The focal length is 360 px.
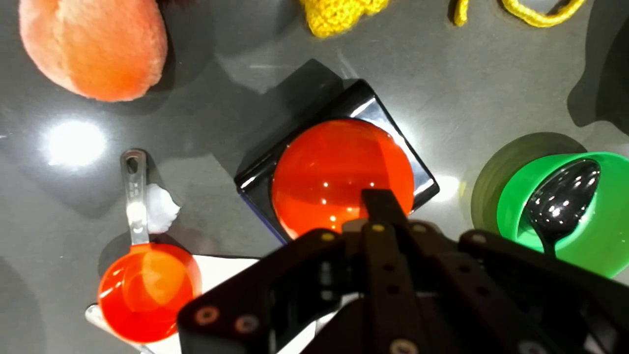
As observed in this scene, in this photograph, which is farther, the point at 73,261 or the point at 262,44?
the point at 73,261

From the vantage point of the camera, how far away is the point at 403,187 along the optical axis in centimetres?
19.8

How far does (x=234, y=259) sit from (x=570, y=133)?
1.064 feet

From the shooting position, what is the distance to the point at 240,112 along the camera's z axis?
0.971 ft

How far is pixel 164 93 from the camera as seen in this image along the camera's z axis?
287 mm

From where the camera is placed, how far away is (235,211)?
31.9 centimetres

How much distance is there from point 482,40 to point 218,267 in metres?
0.300

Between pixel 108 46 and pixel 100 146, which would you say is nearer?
pixel 108 46

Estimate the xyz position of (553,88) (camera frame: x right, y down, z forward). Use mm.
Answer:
(206, -78, 312)

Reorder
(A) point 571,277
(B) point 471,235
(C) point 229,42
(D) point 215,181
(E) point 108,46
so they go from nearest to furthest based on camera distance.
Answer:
(A) point 571,277
(B) point 471,235
(E) point 108,46
(C) point 229,42
(D) point 215,181

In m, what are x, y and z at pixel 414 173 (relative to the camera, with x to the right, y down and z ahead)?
(0.065, -0.003, 0.239)

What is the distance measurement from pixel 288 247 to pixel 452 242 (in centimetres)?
5.5

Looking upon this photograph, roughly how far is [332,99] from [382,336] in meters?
0.247

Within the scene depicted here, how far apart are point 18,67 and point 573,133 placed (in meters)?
0.462

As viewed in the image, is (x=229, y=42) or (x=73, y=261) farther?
(x=73, y=261)

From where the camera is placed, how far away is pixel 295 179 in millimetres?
196

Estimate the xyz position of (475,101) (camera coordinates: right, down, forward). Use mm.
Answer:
(137, -66, 309)

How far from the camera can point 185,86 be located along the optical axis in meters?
0.287

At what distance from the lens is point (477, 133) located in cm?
31.7

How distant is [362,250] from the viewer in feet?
0.371

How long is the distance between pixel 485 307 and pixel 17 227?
369 millimetres

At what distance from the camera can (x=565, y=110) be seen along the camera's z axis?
319 millimetres

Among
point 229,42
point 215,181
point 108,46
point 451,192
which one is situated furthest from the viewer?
point 451,192
